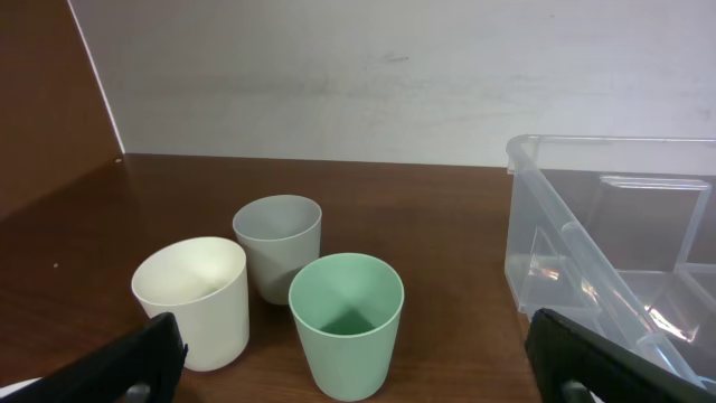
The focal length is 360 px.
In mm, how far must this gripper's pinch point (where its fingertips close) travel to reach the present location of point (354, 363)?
149

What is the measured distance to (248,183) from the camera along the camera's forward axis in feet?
1.895

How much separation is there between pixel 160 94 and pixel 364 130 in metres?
0.368

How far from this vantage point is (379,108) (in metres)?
0.596

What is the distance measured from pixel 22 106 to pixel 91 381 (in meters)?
0.658

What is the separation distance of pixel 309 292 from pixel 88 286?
265mm

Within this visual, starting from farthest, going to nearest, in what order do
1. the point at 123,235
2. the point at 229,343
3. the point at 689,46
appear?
the point at 689,46 > the point at 123,235 > the point at 229,343

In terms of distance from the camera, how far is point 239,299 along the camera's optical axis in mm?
267

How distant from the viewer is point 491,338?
0.303 metres

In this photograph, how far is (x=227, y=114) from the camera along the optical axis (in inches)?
25.16

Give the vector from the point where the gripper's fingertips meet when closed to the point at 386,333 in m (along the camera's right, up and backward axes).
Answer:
(0.018, -0.047, -0.131)

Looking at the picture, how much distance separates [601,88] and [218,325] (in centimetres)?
59.5

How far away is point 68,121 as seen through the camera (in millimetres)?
590

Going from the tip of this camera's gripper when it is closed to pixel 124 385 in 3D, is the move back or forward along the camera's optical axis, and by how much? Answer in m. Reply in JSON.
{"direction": "back", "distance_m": 0.023}

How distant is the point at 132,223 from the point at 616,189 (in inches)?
22.13

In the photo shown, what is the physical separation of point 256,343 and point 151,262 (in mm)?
106

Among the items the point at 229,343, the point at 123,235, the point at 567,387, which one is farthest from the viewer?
the point at 123,235

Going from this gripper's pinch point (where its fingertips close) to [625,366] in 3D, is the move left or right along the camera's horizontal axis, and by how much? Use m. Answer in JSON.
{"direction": "right", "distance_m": 0.048}

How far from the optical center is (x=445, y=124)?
0.592 meters

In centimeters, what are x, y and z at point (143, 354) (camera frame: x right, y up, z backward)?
(-4.7, -3.3, -7.9)

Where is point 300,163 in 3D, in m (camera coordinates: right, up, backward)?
(-0.103, 0.068, -0.638)

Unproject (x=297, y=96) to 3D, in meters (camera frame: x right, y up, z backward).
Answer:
(-0.104, 0.177, -0.606)

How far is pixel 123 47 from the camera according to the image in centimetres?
61.1

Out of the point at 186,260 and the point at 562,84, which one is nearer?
the point at 186,260

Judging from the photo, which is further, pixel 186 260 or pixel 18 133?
pixel 18 133

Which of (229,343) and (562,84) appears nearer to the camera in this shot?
(229,343)

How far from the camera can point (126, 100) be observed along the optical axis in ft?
2.146
